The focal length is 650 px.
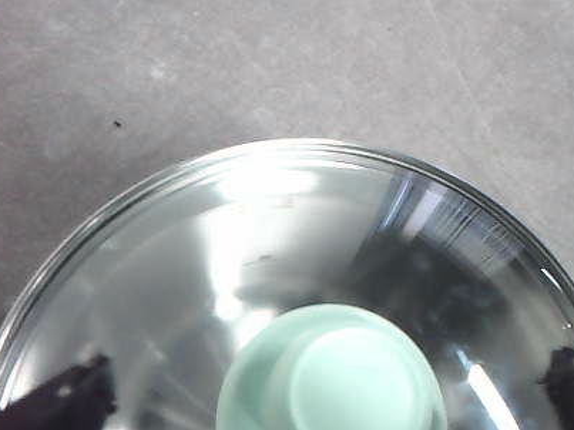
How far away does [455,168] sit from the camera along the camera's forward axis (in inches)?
13.91

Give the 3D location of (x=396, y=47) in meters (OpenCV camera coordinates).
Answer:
(0.066, -0.100, 0.384)

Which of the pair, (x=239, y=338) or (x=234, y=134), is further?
(x=234, y=134)

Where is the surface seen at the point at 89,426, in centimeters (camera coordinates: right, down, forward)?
(-3.4, 3.7, 11.5)

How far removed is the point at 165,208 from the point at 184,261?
15mm

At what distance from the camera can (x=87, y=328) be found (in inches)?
6.65

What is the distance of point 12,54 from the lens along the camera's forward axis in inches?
14.13

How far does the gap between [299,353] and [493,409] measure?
7.3 cm

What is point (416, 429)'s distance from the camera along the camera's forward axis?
12.0cm

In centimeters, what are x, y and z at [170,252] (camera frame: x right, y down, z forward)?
(-3.2, 1.0, 17.9)

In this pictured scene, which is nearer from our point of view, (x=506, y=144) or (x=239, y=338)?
(x=239, y=338)

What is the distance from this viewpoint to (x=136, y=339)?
17.3cm

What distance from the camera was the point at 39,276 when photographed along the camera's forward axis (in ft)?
0.537

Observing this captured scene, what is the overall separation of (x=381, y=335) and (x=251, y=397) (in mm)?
31

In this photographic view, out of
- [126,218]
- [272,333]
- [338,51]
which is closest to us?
[272,333]

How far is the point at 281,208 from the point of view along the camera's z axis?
186 mm

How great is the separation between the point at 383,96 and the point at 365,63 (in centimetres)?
2.4

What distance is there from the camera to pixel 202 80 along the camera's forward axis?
0.363 metres

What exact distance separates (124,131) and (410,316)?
214 mm

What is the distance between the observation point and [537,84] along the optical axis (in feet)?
1.251

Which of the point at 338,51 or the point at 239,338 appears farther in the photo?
the point at 338,51

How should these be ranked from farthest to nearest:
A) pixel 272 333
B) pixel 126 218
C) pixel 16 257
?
pixel 16 257 → pixel 126 218 → pixel 272 333

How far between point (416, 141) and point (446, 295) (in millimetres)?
188
